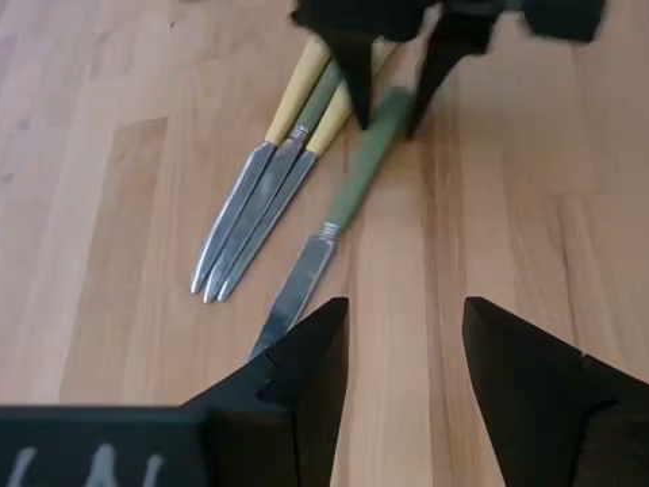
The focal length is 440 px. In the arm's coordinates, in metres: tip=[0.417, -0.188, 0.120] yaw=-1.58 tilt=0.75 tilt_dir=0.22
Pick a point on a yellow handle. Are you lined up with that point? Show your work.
Yellow handle: at (303, 69)
Where the gripper would land if it went straight down: (437, 373)
Error right in the picture ≈ -0.081 m
Error up in the picture ≈ 0.207 m
Picture right, in the arm's axes = (cos(yaw), sin(yaw)) = (cos(-1.58), sin(-1.58)) = (-0.009, -1.000)
Picture up, in the arm's axes = (-sin(yaw), cos(yaw)) = (1.000, -0.009)
Move = error right · picture right + error up · picture up = -0.081 · (-0.009, -1.000) + 0.207 · (1.000, -0.009) = (0.208, 0.079) m
Target = tip + move = (0.417, -0.188) + (0.208, 0.079) = (0.625, -0.109) m
Length of the move = √(0.208² + 0.079²) = 0.222 m
Lined up (within 0.02 m)? 0.222 ≥ 0.02, so no
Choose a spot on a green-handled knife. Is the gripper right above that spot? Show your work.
Green-handled knife: at (391, 114)
Where the gripper would land if it went straight down: (437, 373)
Error right in the picture ≈ -0.018 m
Error up in the picture ≈ 0.156 m
Picture right, in the arm's axes = (cos(yaw), sin(yaw)) = (cos(-1.58), sin(-1.58)) = (-0.009, -1.000)
Picture up, in the arm's axes = (-sin(yaw), cos(yaw)) = (1.000, -0.009)
Move = error right · picture right + error up · picture up = -0.018 · (-0.009, -1.000) + 0.156 · (1.000, -0.009) = (0.156, 0.017) m
Target = tip + move = (0.417, -0.188) + (0.156, 0.017) = (0.573, -0.171) m
Length of the move = √(0.156² + 0.017²) = 0.157 m
Lined up (within 0.02 m)? 0.157 ≥ 0.02, so no
